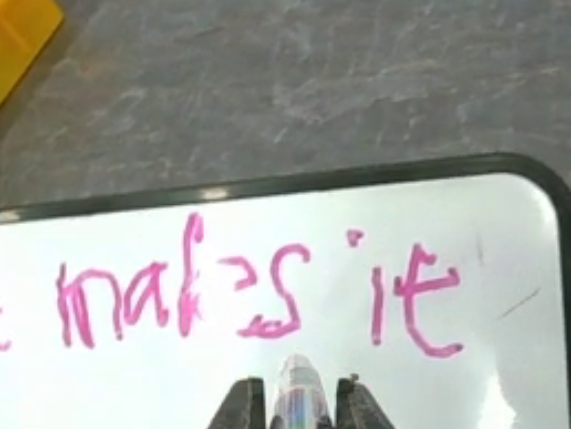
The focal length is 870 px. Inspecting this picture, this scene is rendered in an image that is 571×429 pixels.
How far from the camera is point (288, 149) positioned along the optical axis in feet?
1.59

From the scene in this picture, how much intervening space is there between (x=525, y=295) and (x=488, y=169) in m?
0.04

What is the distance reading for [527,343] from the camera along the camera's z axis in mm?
228

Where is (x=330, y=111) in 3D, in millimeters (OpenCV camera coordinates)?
(26, -56, 489)

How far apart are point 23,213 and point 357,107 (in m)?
0.23

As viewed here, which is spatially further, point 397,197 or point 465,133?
point 465,133

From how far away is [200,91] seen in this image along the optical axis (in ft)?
1.81

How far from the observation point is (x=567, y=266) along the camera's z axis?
225 millimetres

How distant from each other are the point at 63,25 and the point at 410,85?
1.030 feet

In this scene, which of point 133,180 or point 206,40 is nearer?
point 133,180

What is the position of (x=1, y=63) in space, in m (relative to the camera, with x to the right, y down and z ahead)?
(-0.200, -0.106, 0.628)

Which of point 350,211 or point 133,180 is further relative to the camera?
point 133,180

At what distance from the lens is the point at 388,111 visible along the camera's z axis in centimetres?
47.0

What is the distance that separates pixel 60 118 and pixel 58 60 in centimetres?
6.5

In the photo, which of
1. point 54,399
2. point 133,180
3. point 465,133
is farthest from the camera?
point 133,180

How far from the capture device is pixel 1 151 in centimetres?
60.6

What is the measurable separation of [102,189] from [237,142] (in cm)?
9.2

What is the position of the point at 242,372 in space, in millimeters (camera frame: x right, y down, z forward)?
(-13, 49, 264)

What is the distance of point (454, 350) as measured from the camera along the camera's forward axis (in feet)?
0.77

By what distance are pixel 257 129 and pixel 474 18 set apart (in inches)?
5.33

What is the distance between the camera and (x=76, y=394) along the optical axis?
11.41 inches

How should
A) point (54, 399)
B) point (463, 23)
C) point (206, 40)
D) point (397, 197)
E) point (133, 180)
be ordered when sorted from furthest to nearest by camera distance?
point (206, 40) → point (133, 180) → point (463, 23) → point (54, 399) → point (397, 197)

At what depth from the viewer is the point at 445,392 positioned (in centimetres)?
23.7
